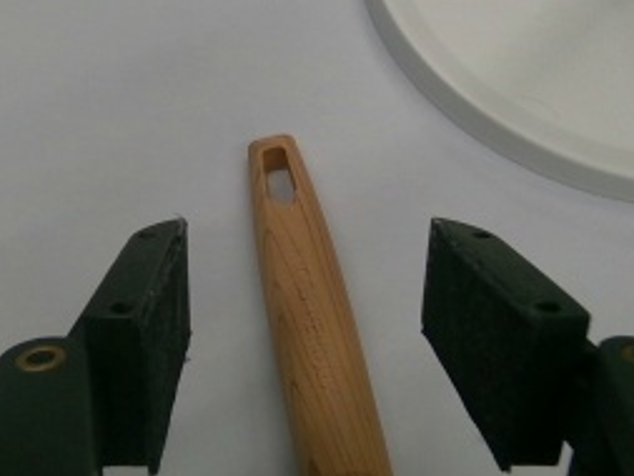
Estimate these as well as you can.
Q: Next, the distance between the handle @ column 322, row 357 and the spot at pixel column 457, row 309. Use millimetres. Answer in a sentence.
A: The direct distance between the handle @ column 322, row 357 and the spot at pixel column 457, row 309 works out to 54 mm.
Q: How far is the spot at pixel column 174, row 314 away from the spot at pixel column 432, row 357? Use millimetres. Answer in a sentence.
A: The segment joining the spot at pixel column 174, row 314 and the spot at pixel column 432, row 357 has a length of 98 mm.
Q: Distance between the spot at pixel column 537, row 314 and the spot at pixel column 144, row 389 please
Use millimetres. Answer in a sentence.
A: Measured point to point, the spot at pixel column 537, row 314 and the spot at pixel column 144, row 389 are 53 mm apart.
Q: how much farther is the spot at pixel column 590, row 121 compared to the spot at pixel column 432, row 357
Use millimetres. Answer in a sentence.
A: Depth-wise, the spot at pixel column 590, row 121 exceeds the spot at pixel column 432, row 357 by 32 mm.
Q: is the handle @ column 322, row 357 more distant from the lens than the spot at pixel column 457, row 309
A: Yes.
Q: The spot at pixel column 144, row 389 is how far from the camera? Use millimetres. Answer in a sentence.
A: The spot at pixel column 144, row 389 sits 71 mm from the camera.
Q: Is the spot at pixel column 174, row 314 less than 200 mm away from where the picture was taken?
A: Yes.
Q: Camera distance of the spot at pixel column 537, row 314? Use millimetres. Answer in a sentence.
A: The spot at pixel column 537, row 314 is at a depth of 75 mm.
